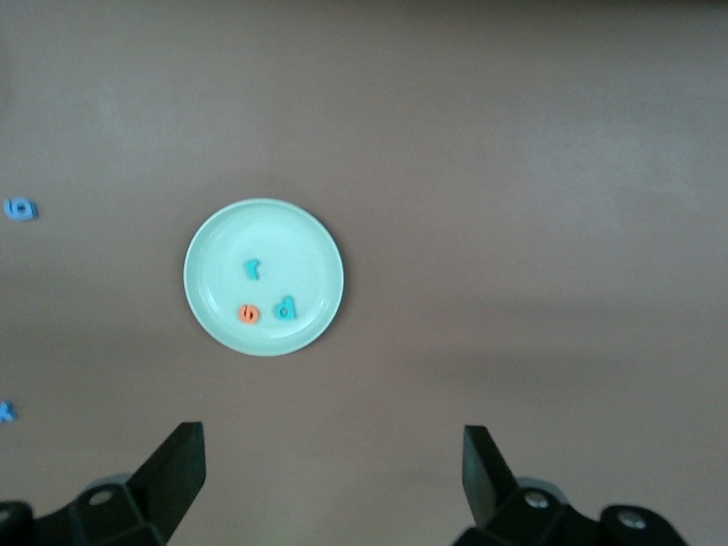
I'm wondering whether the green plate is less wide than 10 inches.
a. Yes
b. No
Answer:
a
